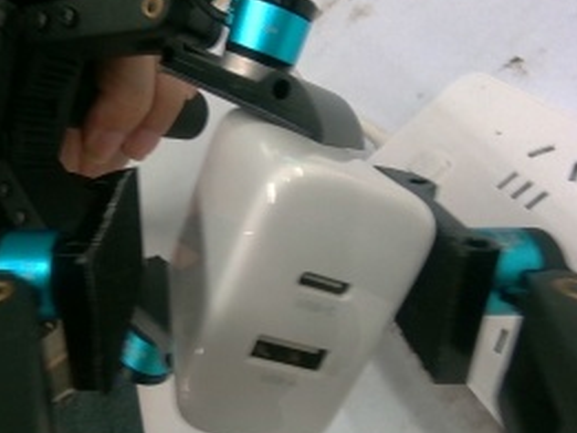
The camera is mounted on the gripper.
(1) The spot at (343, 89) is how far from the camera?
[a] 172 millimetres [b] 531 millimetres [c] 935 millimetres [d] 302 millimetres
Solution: d
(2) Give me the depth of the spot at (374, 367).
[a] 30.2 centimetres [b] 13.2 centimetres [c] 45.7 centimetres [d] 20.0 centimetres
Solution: d
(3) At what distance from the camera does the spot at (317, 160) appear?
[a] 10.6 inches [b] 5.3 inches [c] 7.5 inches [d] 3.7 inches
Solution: d
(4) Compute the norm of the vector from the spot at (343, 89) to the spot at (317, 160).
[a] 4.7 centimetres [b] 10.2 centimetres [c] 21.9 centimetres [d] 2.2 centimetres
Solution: c
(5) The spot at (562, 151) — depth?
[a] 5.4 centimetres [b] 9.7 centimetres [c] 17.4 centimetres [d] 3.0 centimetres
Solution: c
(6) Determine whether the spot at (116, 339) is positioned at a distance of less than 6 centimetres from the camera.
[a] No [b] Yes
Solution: a
